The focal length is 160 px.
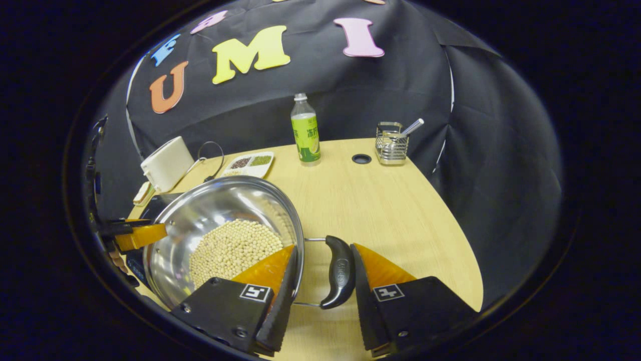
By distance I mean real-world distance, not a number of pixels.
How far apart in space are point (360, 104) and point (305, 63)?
0.286 m

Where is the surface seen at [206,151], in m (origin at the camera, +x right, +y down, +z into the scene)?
(-0.578, -0.190, 0.642)

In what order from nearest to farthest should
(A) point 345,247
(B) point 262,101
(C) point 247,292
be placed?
(C) point 247,292
(A) point 345,247
(B) point 262,101

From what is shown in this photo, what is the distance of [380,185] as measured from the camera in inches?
13.11

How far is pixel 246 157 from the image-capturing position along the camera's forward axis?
1.633ft

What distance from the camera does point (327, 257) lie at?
0.693ft

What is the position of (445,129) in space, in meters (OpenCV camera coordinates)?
(0.607, -0.307, 0.566)

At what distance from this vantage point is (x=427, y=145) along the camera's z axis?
25.16 inches

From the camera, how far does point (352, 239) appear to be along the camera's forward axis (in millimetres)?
236

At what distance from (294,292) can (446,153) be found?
87.0 centimetres

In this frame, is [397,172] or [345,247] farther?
[397,172]

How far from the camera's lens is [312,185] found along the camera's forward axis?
36.3 cm

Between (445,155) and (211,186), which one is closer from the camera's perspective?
(211,186)

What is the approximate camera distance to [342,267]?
10.0 cm

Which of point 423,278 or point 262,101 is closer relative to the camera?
point 423,278

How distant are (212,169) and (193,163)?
0.580ft

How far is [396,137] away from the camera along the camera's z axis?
0.338 m

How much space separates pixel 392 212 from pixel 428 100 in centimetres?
61.9

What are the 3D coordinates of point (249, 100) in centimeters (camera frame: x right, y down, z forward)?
(-29.2, -39.0, 52.2)

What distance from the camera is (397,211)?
0.879 feet

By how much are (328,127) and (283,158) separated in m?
0.262

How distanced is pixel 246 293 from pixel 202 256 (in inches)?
7.12

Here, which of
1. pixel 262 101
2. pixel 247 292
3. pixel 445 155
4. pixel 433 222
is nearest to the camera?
pixel 247 292
